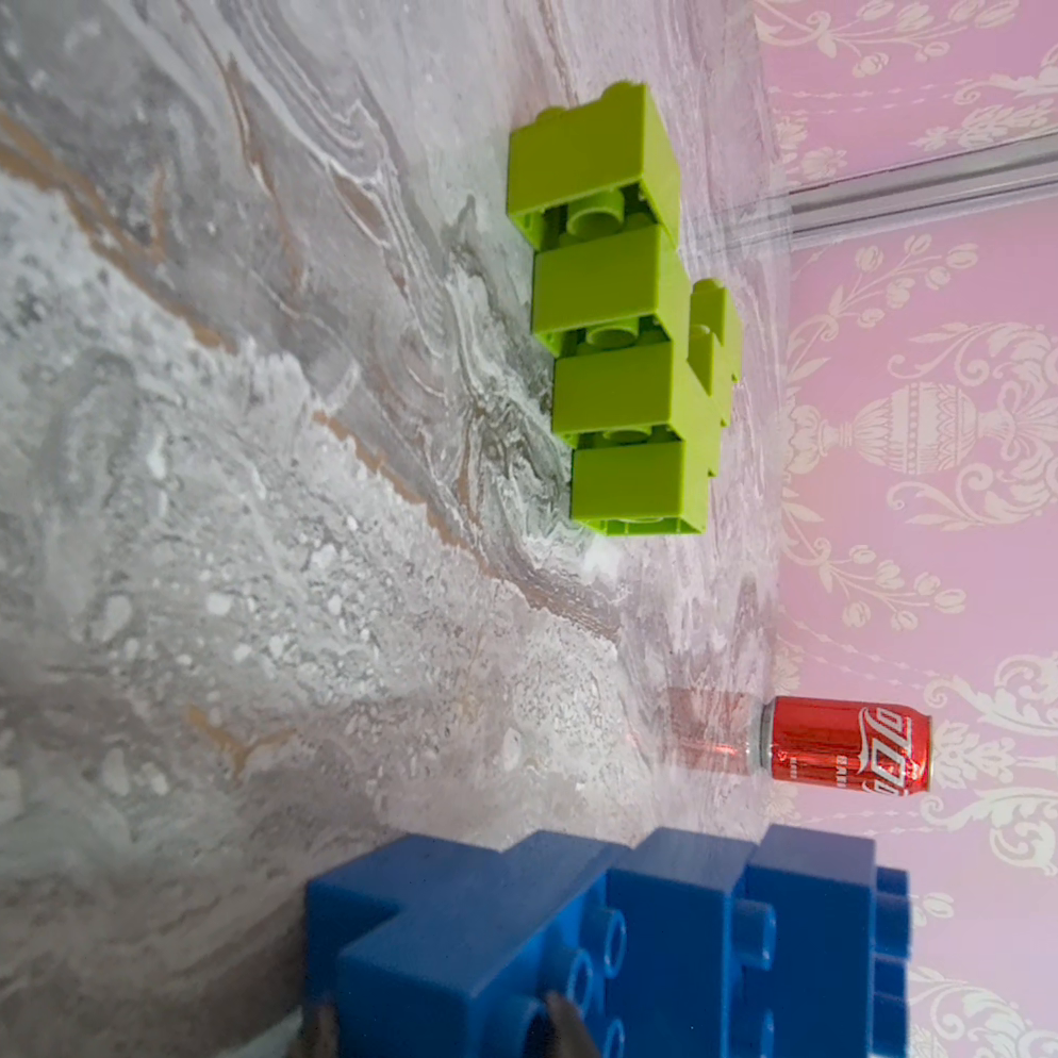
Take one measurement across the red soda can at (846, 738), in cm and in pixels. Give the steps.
Physical span ≈ 6.3 cm
Opposite edges: (840, 787), (851, 702)
Apparent span = √((851 - 840)² + (787 - 702)²) = 86 px
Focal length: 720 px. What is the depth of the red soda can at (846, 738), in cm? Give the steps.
Depth = focal length × physical span / apparent span = 720 × 6.3 / 86 = 52.7 cm
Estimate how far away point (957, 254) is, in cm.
66.0
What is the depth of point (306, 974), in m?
0.114
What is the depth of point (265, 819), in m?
0.106
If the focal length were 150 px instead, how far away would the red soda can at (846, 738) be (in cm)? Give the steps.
Depth = focal length × physical span / apparent span = 150 × 6.3 / 86 = 11.0 cm
